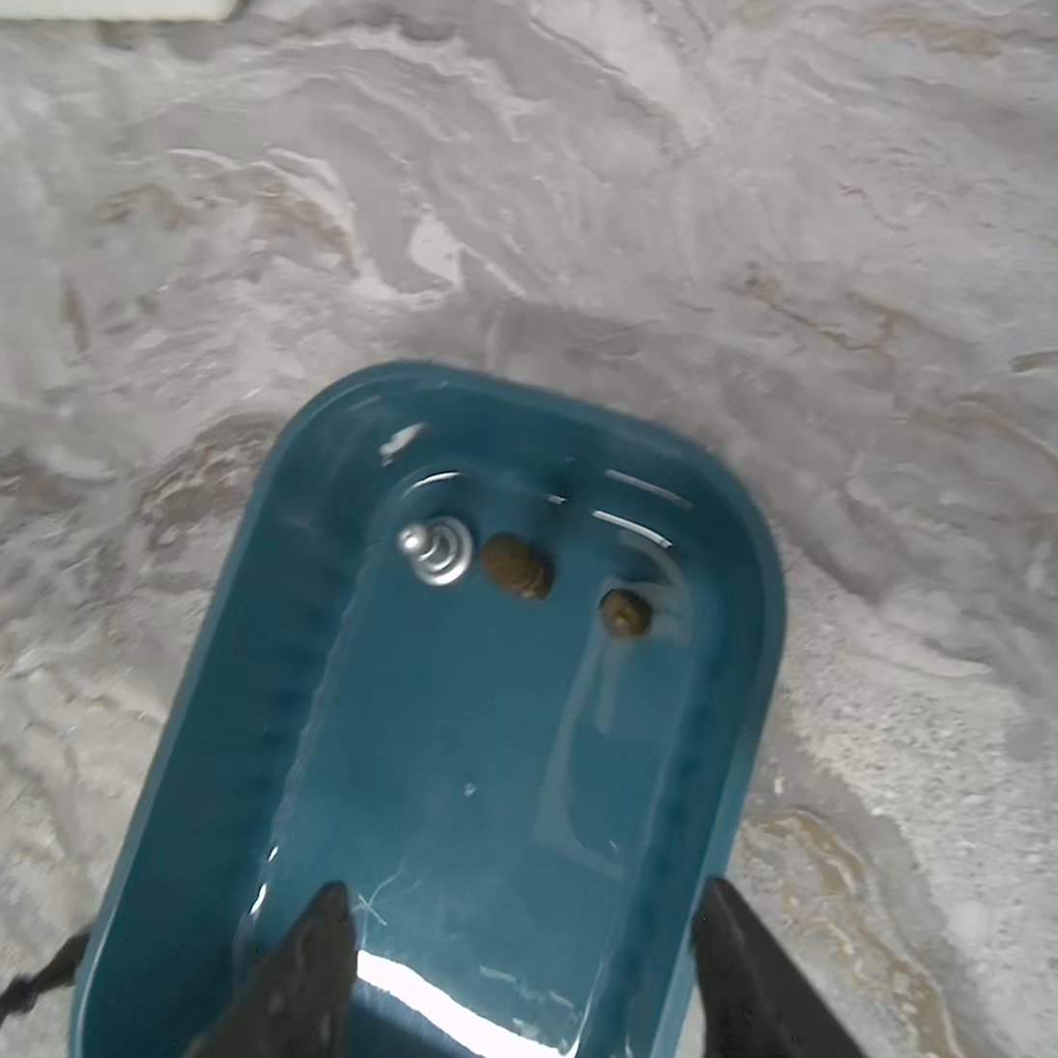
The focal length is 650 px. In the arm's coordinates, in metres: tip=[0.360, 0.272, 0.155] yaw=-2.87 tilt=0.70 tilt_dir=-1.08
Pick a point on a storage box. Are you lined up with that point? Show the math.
Storage box: pixel (485, 745)
Going straight down, the gripper lands at: (604, 790)
Error right in the picture ~ -0.044 m
Error up in the picture ~ 0.014 m
Picture right, in the arm's axes = (cos(yaw), sin(yaw)) = (cos(-2.87), sin(-2.87)) = (-0.963, -0.268)
Picture up, in the arm's axes = (-sin(yaw), cos(yaw)) = (0.268, -0.963)
Move = error right * picture right + error up * picture up = -0.044 * (-0.963, -0.268) + 0.014 * (0.268, -0.963) = (0.046, -0.002) m
Goal = tip + move = (0.360, 0.272) + (0.046, -0.002) = (0.406, 0.270) m
Length of the move = sqrt(0.046**2 + (-0.002)**2) = 0.046 m
Lined up (within 0.02 m)? 0.046 >= 0.02, so no
